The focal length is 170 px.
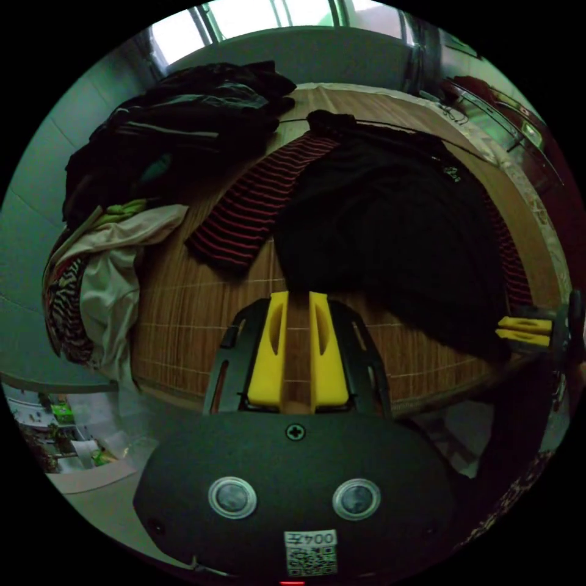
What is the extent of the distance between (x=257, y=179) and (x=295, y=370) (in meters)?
0.459

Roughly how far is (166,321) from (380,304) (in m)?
0.435

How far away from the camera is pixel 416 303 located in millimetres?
262

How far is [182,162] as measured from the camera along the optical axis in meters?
0.374

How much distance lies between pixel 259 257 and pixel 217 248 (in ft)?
0.339

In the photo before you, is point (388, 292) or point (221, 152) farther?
point (221, 152)

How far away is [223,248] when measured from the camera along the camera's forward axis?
34.1 centimetres

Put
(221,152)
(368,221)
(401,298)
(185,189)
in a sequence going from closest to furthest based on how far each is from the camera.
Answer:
(401,298) < (368,221) < (221,152) < (185,189)

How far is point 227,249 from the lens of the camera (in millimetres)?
338

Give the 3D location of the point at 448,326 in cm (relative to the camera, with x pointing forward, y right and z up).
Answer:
(23.9, 28.5, -5.3)

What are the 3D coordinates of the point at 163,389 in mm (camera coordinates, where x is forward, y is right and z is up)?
(275, -284, -198)

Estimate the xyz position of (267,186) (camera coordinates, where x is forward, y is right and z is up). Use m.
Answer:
(0.379, -0.068, 0.281)

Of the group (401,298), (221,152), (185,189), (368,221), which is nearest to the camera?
(401,298)

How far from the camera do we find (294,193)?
0.359 meters

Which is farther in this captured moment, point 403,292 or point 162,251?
point 162,251

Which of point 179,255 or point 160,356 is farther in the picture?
point 179,255

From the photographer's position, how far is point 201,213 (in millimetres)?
395

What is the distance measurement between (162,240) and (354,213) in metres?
0.505

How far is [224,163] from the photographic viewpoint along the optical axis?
40.6 centimetres

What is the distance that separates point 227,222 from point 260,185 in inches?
5.22

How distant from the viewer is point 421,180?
0.340m

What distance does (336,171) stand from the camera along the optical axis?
1.182ft

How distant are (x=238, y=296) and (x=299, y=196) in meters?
0.254
